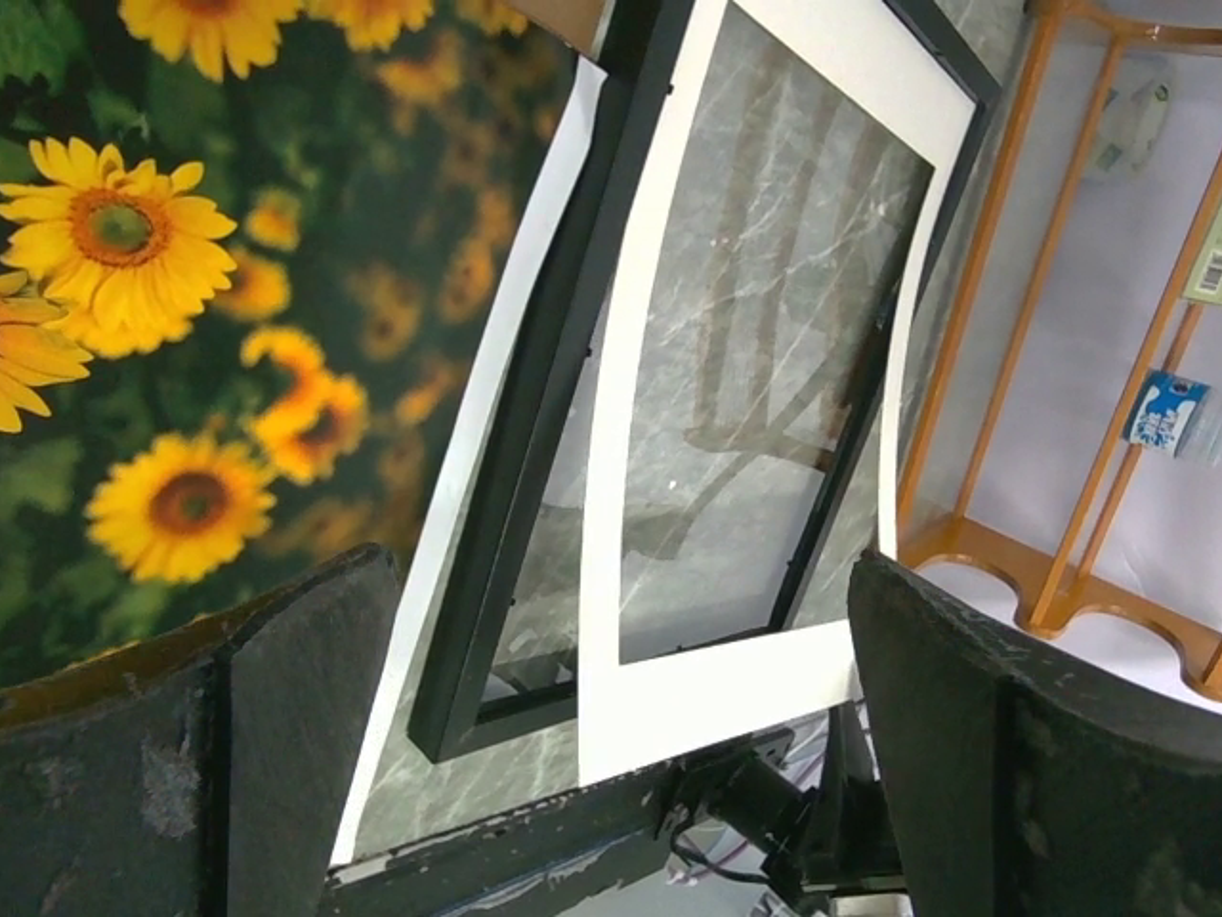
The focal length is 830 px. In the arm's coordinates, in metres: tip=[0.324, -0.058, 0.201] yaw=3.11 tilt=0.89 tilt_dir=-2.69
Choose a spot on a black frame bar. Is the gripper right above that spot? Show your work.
Black frame bar: pixel (459, 725)
Where the gripper would land: (195, 315)
Gap right in the image: about 0.062 m
Gap up in the image: about -0.220 m
Image right, in the arm's axes = (cos(yaw), sin(yaw)) = (cos(3.11), sin(3.11)) = (-1.000, 0.032)
Image up, in the arm's axes = (-sin(yaw), cos(yaw)) = (-0.032, -1.000)
Move = gap right * image right + gap up * image up = 0.062 * (-1.000, 0.032) + (-0.220) * (-0.032, -1.000) = (-0.055, 0.222) m
New position = tip + move = (0.324, -0.058) + (-0.055, 0.222) = (0.269, 0.164) m
Distance to move = sqrt((-0.055)^2 + 0.222^2) = 0.229 m
Lined up (within 0.02 m)? 0.229 >= 0.02, so no
